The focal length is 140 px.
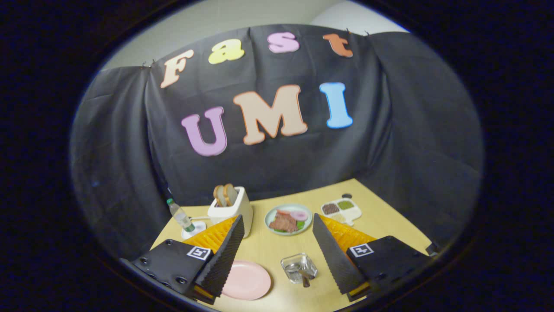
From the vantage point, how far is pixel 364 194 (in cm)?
61.0

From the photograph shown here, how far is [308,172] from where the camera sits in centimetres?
80.5

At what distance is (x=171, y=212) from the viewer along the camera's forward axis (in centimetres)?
43.5

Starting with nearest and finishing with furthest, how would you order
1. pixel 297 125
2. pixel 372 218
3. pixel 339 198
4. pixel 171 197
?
pixel 372 218
pixel 339 198
pixel 297 125
pixel 171 197

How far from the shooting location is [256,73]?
0.615 meters

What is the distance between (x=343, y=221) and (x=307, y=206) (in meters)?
0.195

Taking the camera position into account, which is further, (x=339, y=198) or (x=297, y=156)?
(x=297, y=156)

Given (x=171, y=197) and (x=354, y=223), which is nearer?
(x=354, y=223)

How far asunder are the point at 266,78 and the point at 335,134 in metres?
0.514

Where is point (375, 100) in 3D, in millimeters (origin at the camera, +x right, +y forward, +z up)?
(575, 627, 422)

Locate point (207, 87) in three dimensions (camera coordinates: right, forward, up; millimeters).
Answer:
(-414, 625, 487)

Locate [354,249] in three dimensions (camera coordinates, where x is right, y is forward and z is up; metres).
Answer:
(0.046, 0.062, -0.062)

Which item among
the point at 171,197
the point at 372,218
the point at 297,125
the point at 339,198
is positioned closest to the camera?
the point at 372,218

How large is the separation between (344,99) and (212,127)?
764 mm

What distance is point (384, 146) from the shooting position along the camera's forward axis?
732 mm

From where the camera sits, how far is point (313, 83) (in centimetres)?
64.3

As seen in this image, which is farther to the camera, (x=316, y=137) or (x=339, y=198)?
(x=316, y=137)

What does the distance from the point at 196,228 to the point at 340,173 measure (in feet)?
2.841

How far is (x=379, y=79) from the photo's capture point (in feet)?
1.854

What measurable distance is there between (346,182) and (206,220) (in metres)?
0.817

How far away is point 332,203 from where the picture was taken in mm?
586

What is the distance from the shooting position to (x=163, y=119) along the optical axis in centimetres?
66.2

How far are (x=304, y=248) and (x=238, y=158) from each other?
0.608m
